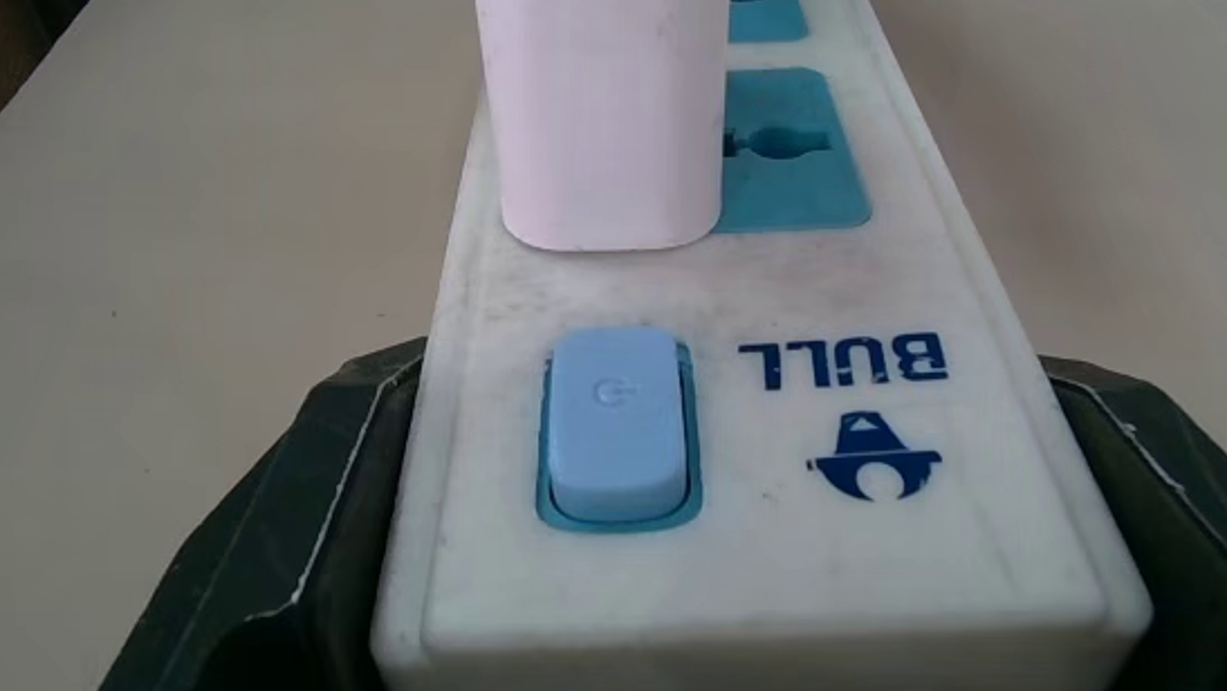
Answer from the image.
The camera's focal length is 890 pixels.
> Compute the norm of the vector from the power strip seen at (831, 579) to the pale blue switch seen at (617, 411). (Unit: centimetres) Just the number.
2.1
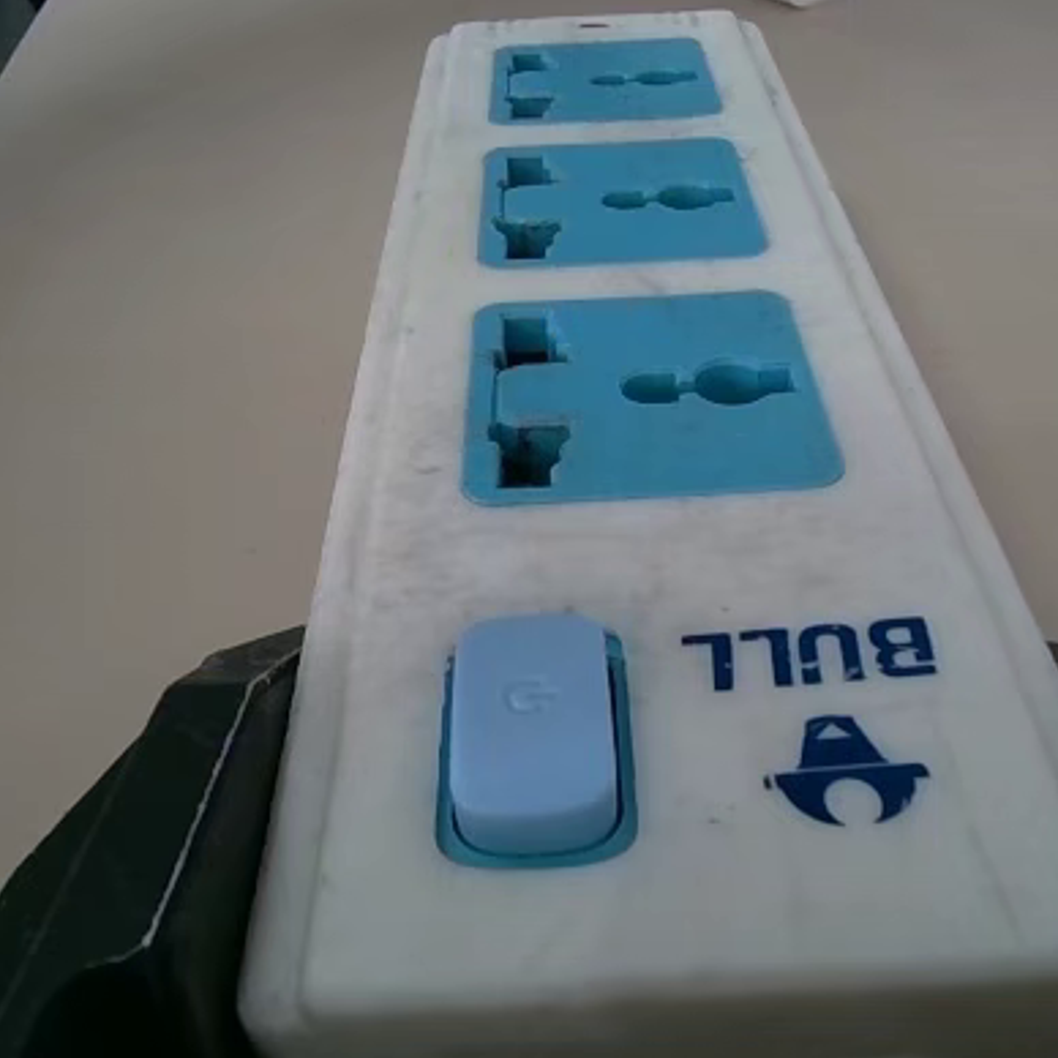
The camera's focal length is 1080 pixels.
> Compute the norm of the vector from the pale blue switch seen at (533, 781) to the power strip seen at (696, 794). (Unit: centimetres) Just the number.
1.1
